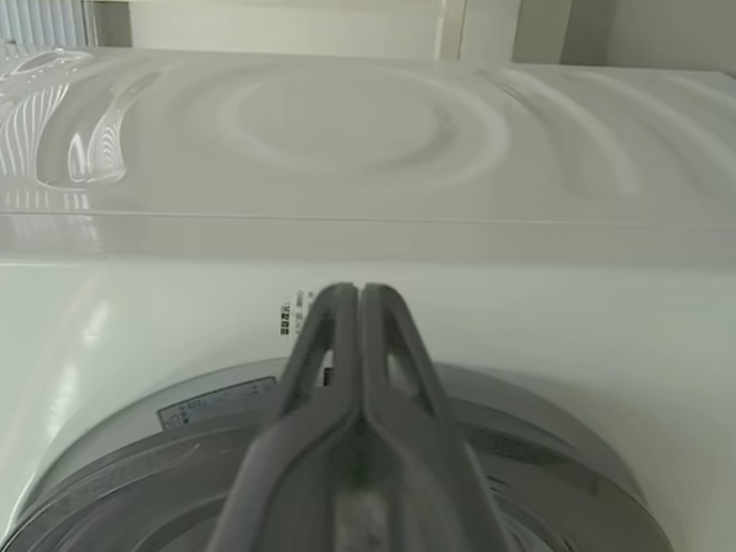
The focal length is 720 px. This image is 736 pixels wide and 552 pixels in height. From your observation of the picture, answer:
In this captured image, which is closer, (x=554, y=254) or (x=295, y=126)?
(x=554, y=254)

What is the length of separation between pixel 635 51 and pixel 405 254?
66.2 cm

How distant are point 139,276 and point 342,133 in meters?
0.219

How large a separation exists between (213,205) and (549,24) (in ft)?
2.476

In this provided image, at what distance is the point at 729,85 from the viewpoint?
2.236 feet

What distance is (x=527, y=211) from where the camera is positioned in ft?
1.488

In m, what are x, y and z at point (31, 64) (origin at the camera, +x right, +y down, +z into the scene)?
(-0.319, -0.199, 0.643)

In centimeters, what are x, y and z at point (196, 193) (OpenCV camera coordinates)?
(-10.9, -5.3, 45.0)

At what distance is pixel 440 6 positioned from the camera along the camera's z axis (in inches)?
41.32

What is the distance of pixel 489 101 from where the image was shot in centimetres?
61.9

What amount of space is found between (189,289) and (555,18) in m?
0.806

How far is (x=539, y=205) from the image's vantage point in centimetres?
46.1

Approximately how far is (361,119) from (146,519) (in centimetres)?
32.6

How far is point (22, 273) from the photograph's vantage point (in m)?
0.375

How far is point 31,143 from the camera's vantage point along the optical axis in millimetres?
497

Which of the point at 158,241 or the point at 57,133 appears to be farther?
the point at 57,133

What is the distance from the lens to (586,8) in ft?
3.122

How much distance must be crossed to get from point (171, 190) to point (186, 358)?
11.3cm

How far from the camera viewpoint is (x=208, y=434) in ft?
1.343

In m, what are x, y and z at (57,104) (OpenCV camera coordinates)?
(-0.255, -0.141, 0.564)
